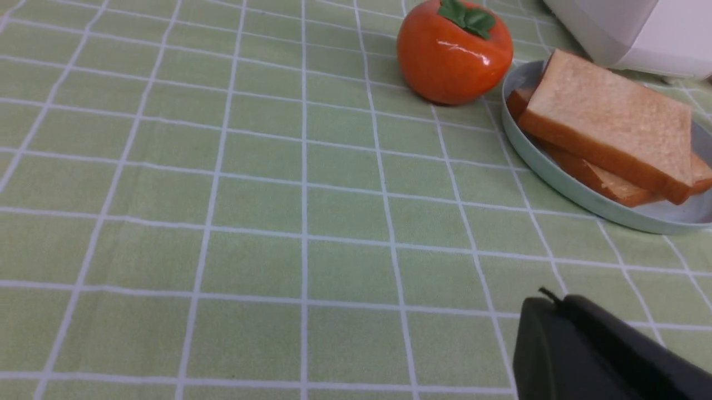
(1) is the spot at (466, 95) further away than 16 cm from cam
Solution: yes
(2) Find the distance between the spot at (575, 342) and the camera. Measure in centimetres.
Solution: 9.4 cm
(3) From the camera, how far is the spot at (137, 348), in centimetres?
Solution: 19.7 cm
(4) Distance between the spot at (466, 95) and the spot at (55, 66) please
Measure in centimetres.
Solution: 26.4 cm
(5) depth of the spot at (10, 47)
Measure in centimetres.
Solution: 30.3 cm
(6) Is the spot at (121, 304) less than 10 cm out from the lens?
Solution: no
